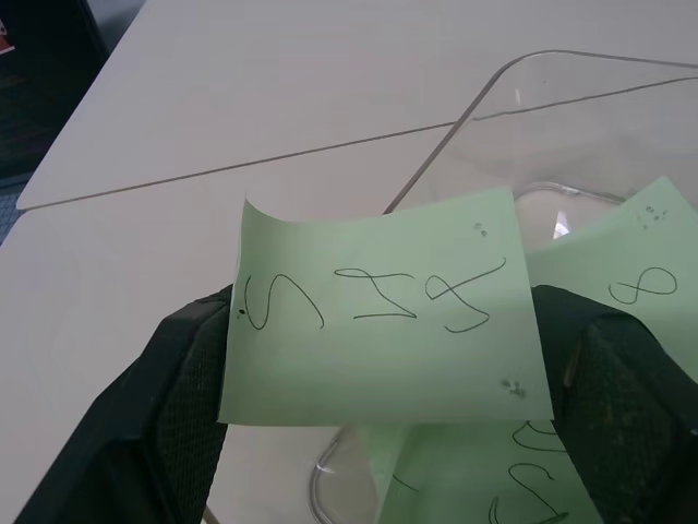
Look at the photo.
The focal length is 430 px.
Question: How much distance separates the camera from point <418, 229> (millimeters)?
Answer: 99

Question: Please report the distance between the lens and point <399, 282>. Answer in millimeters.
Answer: 92

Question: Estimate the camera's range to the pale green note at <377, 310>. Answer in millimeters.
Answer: 89

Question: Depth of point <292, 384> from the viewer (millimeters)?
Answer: 82

